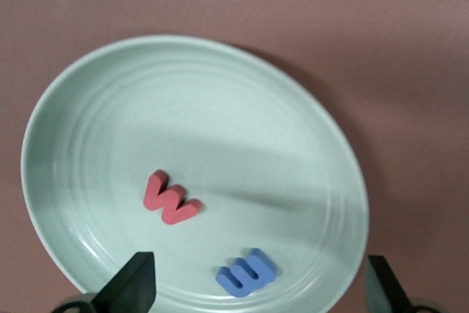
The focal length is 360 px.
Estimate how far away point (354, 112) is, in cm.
19.6
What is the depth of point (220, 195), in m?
0.219
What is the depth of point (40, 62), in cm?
20.7
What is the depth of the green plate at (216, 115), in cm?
19.4
